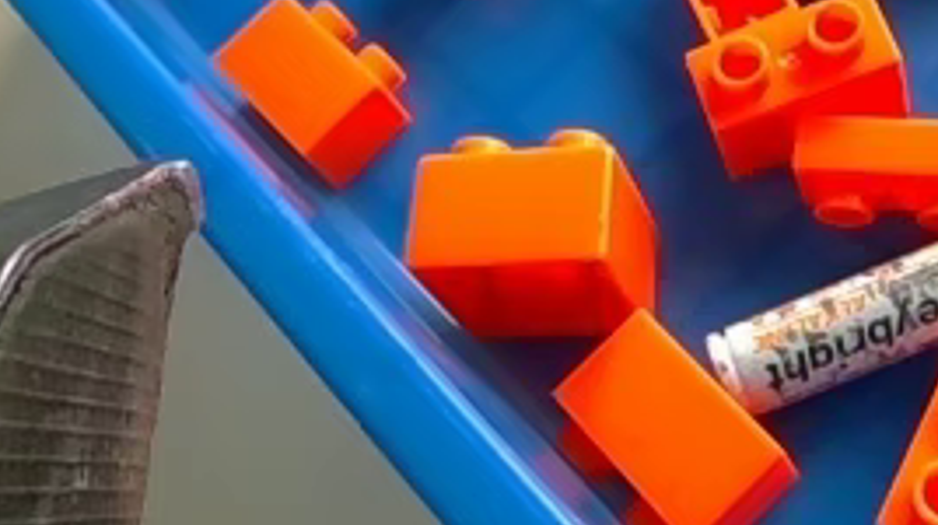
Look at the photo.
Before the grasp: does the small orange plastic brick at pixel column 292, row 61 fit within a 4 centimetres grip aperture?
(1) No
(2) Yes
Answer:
(2)
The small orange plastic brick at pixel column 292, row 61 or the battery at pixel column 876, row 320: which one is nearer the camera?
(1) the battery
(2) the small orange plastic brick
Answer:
(1)
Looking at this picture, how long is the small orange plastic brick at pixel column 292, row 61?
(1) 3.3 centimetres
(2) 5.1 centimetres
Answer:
(1)
